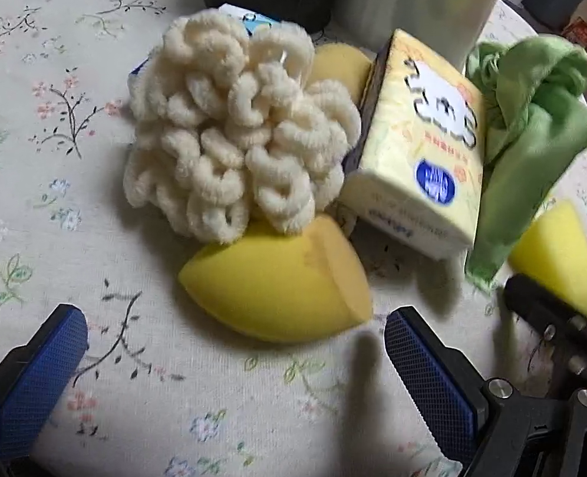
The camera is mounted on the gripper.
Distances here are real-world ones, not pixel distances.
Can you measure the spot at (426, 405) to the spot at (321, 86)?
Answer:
9.4 cm or so.
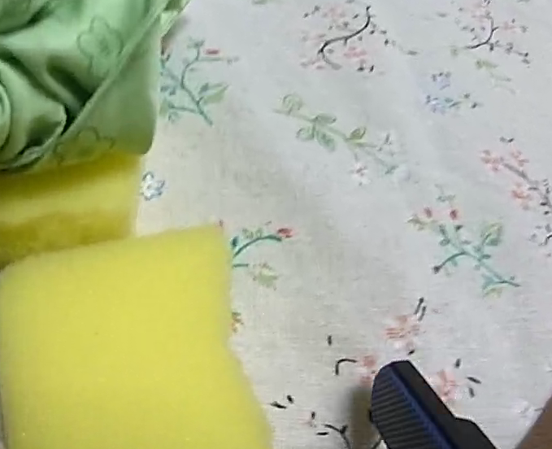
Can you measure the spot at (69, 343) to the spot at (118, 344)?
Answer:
1.0 cm or so.
